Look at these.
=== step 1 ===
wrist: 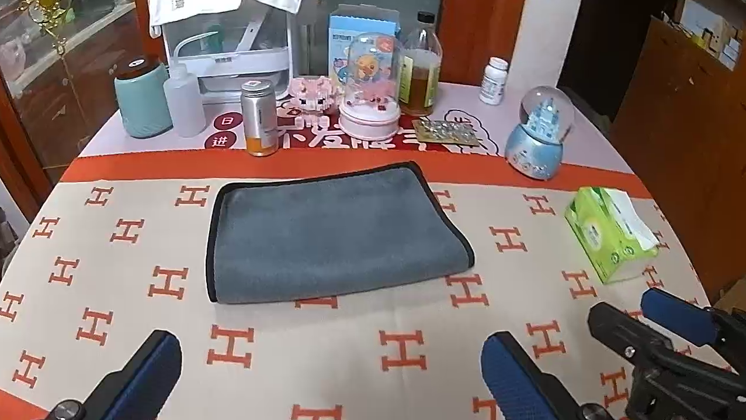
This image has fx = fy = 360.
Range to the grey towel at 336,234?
17.1 in.
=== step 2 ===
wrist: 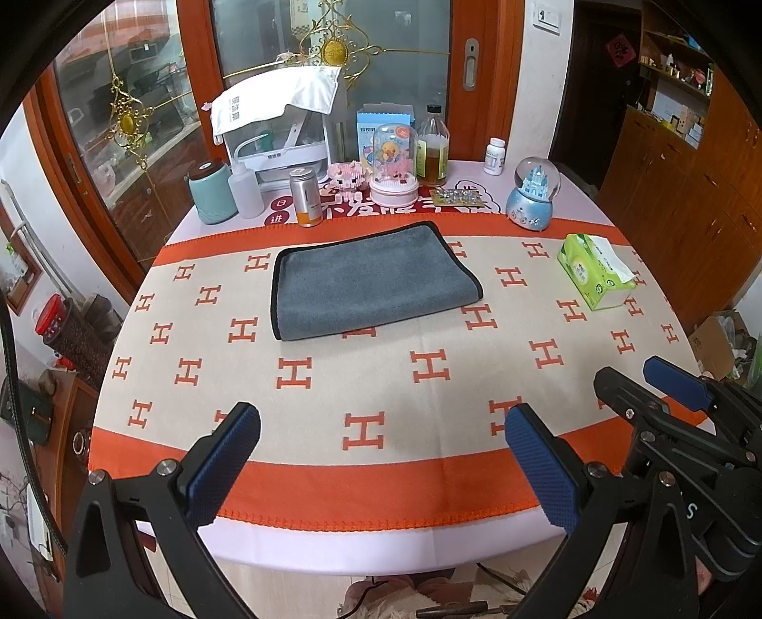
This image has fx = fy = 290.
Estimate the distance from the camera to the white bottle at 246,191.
21.2 in.
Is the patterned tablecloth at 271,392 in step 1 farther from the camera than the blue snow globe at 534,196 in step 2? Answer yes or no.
No.
